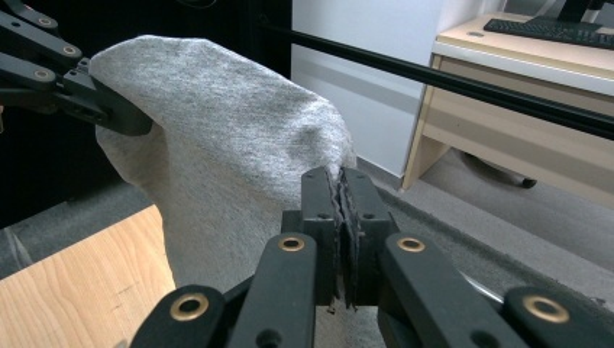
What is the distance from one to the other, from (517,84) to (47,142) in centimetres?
173.3

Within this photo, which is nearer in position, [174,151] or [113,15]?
[174,151]

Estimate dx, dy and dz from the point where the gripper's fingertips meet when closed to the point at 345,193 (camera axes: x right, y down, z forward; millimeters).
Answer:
(3, -3, -17)

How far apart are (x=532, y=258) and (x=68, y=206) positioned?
201.8 centimetres

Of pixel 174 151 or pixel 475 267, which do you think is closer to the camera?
pixel 174 151

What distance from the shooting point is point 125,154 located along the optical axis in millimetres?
194

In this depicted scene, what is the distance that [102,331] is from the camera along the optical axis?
419mm

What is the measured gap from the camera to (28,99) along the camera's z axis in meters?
0.155

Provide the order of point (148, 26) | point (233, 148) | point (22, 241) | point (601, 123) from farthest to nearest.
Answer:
point (22, 241) > point (148, 26) > point (601, 123) > point (233, 148)

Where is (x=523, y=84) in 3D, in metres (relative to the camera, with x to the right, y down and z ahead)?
(0.711, -0.294, 1.017)

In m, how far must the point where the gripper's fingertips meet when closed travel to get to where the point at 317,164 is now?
0.015

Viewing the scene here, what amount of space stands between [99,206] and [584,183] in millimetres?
1941

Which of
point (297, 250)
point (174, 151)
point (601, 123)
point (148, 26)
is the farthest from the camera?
point (148, 26)

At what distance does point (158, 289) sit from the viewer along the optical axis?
0.469 metres

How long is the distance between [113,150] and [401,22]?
123.8cm

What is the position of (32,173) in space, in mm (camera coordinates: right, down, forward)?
(-1088, -6, 1241)

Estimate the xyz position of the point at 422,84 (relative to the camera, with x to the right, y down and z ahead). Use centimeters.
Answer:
(46.3, -35.8, 124.5)

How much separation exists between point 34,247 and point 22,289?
3.470 ft

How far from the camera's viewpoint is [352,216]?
83mm

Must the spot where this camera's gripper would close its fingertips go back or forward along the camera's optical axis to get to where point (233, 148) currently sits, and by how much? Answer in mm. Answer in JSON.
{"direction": "forward", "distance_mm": 22}

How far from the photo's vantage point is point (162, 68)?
0.145m

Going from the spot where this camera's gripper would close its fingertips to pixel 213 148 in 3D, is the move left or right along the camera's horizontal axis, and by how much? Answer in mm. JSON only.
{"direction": "left", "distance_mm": 51}

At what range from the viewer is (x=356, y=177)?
10.1cm

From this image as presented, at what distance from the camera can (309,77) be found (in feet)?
5.423

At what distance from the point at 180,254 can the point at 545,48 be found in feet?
4.222

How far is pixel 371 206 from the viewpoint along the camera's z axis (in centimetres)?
8.3

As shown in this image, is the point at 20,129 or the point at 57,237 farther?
the point at 57,237
